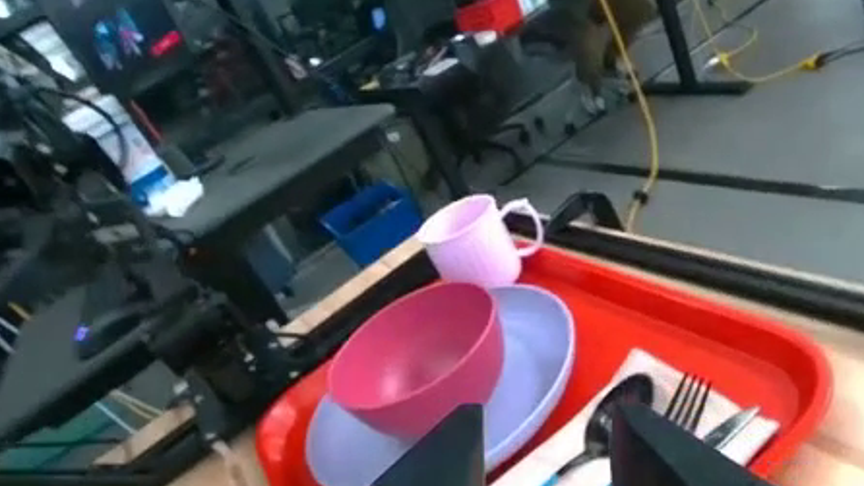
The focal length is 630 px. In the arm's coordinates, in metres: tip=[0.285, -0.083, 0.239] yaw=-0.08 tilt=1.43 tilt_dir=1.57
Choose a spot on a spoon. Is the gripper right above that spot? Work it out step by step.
Spoon: at (634, 388)
Spot straight below the gripper: below the image
Offset right in the image: about -0.006 m
Offset up in the image: about 0.271 m
Image right, in the arm's axes = (cos(yaw), sin(yaw)) = (cos(-0.08), sin(-0.08)) = (0.997, -0.080)
Image up, in the arm's axes = (-sin(yaw), cos(yaw)) = (0.080, 0.997)
Move = offset right * image right + offset up * image up = -0.006 * (0.997, -0.080) + 0.271 * (0.080, 0.997) = (0.016, 0.271) m
New position = tip + move = (0.285, -0.083) + (0.016, 0.271) = (0.301, 0.188) m
Length of the move = sqrt(0.016^2 + 0.271^2) = 0.271 m
Lined up (within 0.02 m)? 0.271 >= 0.02, so no
